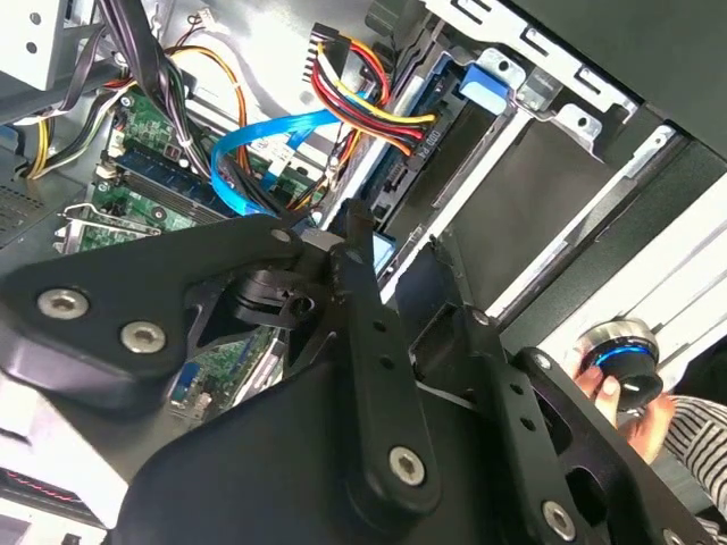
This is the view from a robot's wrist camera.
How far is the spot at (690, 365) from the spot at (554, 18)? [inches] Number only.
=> 28.4
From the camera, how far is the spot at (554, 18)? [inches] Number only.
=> 5.1
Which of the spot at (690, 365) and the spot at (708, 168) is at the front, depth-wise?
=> spot at (708, 168)
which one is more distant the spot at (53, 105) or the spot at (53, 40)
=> spot at (53, 105)
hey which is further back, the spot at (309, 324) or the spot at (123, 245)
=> spot at (309, 324)
